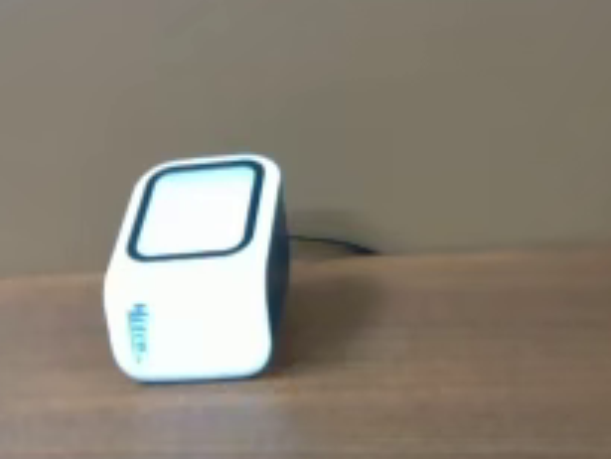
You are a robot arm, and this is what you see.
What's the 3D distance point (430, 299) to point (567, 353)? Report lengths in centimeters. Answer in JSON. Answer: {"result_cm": 10.4}
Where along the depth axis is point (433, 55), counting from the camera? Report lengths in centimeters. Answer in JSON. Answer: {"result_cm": 58.8}
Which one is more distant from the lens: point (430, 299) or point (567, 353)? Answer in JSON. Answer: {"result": "point (430, 299)"}
